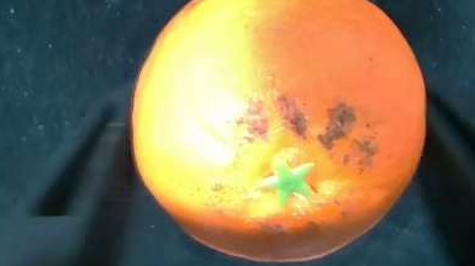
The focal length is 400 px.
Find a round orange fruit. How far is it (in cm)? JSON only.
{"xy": [280, 120], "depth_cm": 6.8}
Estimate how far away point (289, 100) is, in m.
0.068
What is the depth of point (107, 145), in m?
0.091
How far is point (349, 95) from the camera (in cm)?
7.1
